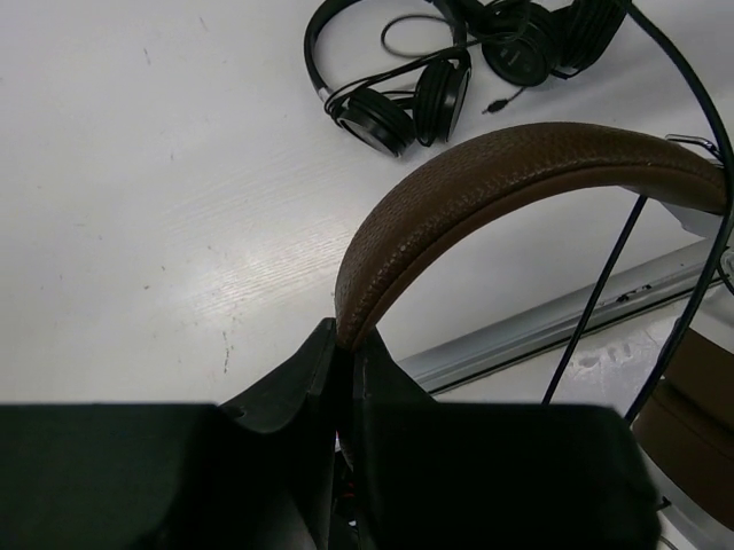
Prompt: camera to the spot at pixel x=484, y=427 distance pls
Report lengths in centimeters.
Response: 3.3

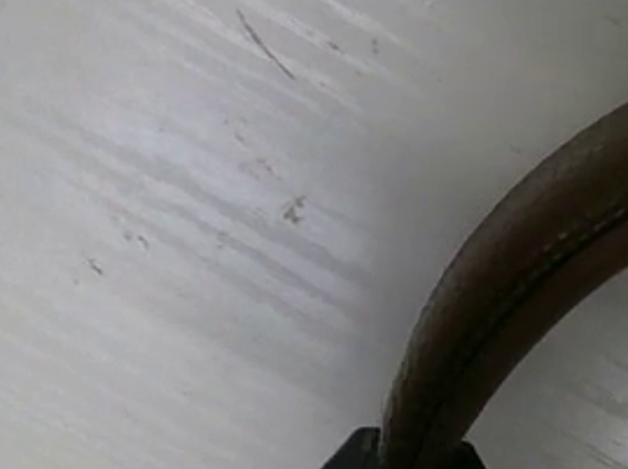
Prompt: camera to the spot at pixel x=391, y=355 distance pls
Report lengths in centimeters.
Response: 14.6

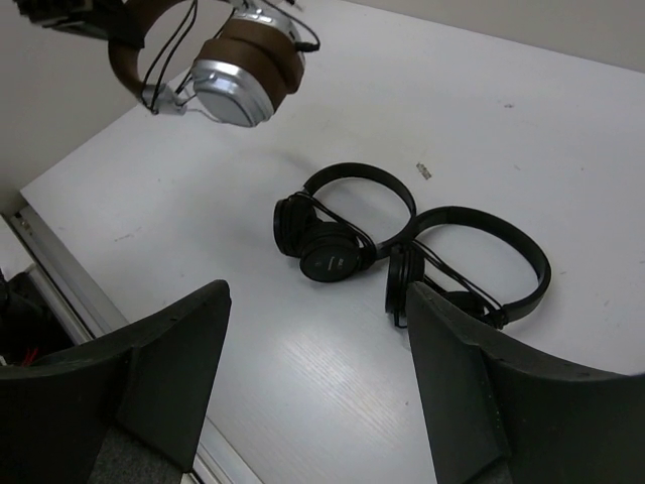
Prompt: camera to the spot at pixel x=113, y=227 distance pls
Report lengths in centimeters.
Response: 56.7

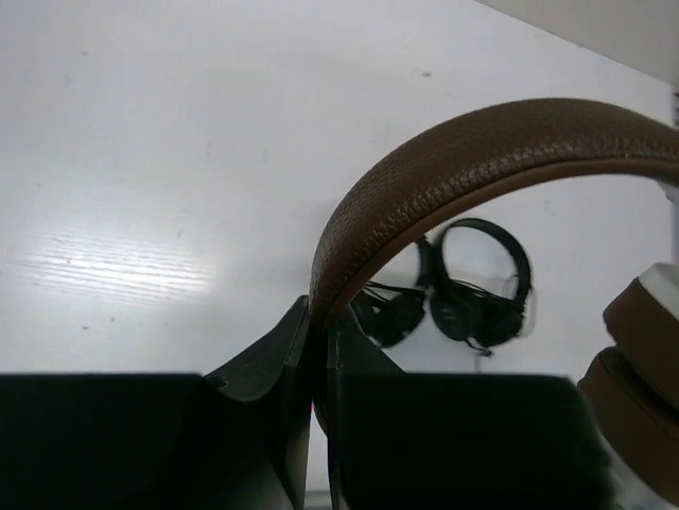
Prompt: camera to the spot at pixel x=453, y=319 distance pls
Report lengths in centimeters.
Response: 51.1

